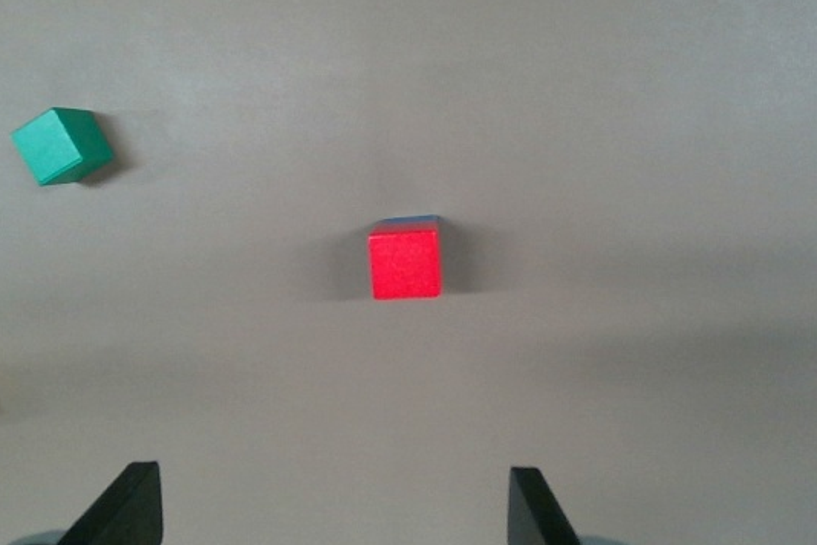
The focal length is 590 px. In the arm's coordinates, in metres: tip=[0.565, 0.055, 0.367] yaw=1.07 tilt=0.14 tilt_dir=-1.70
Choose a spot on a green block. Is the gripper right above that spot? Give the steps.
Green block: at (61, 144)
Where the gripper would land: (409, 286)
Error right in the picture ≈ -0.286 m
Error up in the picture ≈ 0.108 m
Picture right, in the arm's axes = (cos(yaw), sin(yaw)) = (cos(1.07), sin(1.07)) = (0.480, 0.877)
Picture up, in the arm's axes = (-sin(yaw), cos(yaw)) = (-0.877, 0.480)
Move = error right × picture right + error up × picture up = -0.286 × (0.480, 0.877) + 0.108 × (-0.877, 0.480) = (-0.232, -0.199) m
New position = tip + move = (0.565, 0.055) + (-0.232, -0.199) = (0.333, -0.144) m
Distance to move = √((-0.232)² + (-0.199)²) = 0.306 m
Lined up (within 0.02 m)? 0.306 ≥ 0.02, so no
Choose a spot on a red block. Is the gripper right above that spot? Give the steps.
Red block: at (404, 247)
Where the gripper would land: (409, 286)
Error right in the picture ≈ -0.003 m
Error up in the picture ≈ 0.029 m
Picture right, in the arm's axes = (cos(yaw), sin(yaw)) = (cos(1.07), sin(1.07)) = (0.480, 0.877)
Picture up, in the arm's axes = (-sin(yaw), cos(yaw)) = (-0.877, 0.480)
Move = error right × picture right + error up × picture up = -0.003 × (0.480, 0.877) + 0.029 × (-0.877, 0.480) = (-0.027, 0.011) m
New position = tip + move = (0.565, 0.055) + (-0.027, 0.011) = (0.538, 0.066) m
Distance to move = √((-0.027)² + 0.011²) = 0.029 m
Lined up (within 0.02 m)? 0.029 ≥ 0.02, so no
